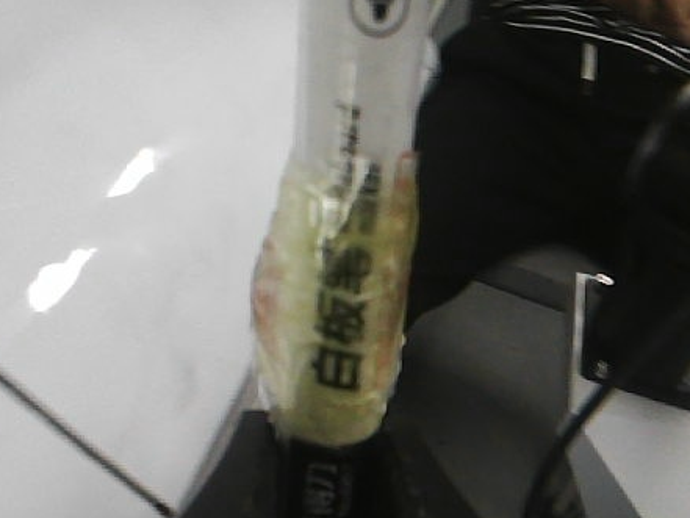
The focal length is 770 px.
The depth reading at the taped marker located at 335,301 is 9.5 cm.
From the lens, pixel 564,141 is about 92.1 cm away.
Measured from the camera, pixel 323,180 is 9.0 cm away.
